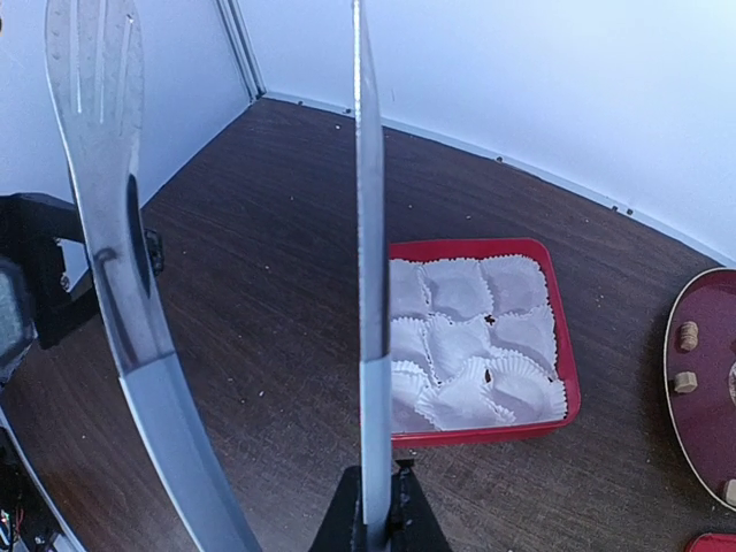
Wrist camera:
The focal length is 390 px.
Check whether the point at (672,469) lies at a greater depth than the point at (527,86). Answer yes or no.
no
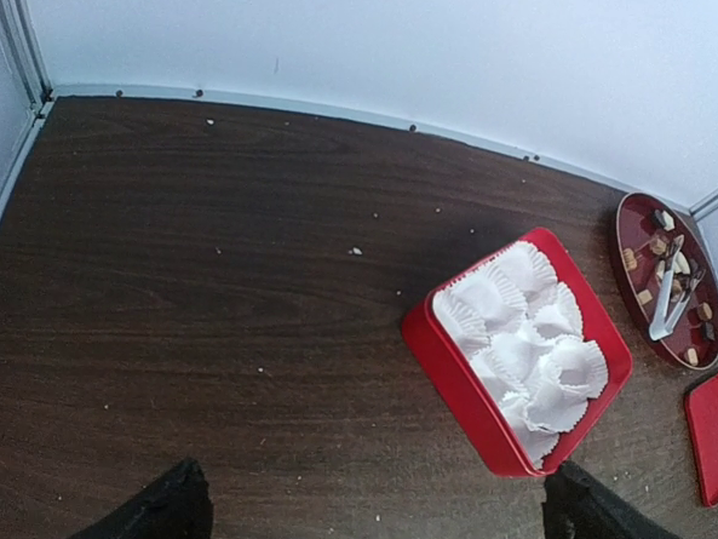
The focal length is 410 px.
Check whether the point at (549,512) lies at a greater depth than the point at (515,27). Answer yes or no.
no
